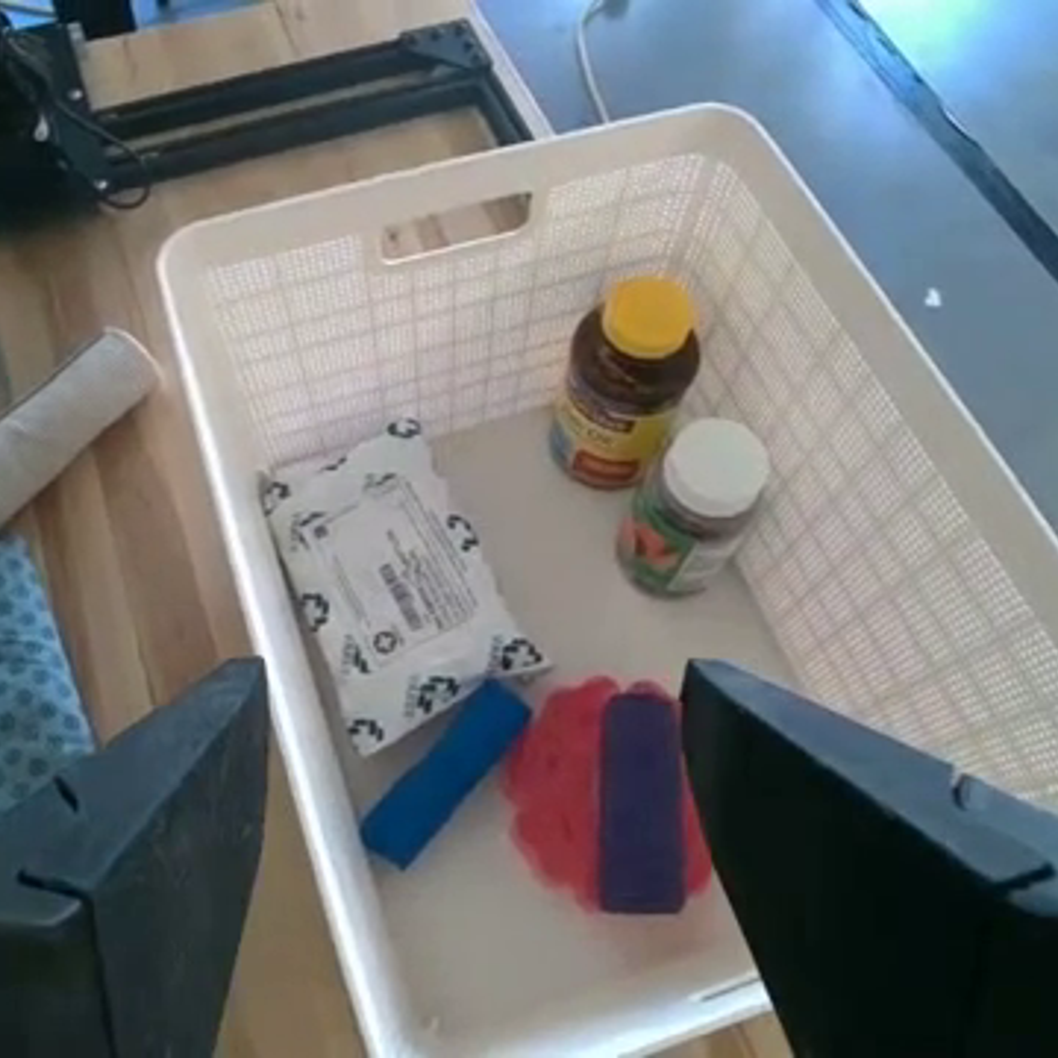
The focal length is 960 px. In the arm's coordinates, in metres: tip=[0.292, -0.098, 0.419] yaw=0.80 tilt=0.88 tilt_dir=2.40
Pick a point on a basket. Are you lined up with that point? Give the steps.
Basket: pixel (906, 603)
Where the gripper would land if lowered vertically: (454, 993)
Gap right in the image ≈ 0.214 m
Gap up in the image ≈ 0.157 m
Image right, in the arm's axes = (cos(yaw), sin(yaw)) = (cos(0.80), sin(0.80)) = (0.697, 0.717)
Image up, in the arm's axes = (-sin(yaw), cos(yaw)) = (-0.717, 0.697)
Move = gap right × image right + gap up × image up = 0.214 × (0.697, 0.717) + 0.157 × (-0.717, 0.697) = (0.037, 0.263) m
Goal = tip + move = (0.292, -0.098) + (0.037, 0.263) = (0.329, 0.165) m
Distance to move = √(0.037² + 0.263²) = 0.266 m
Lined up (within 0.02 m)? 0.266 ≥ 0.02, so no
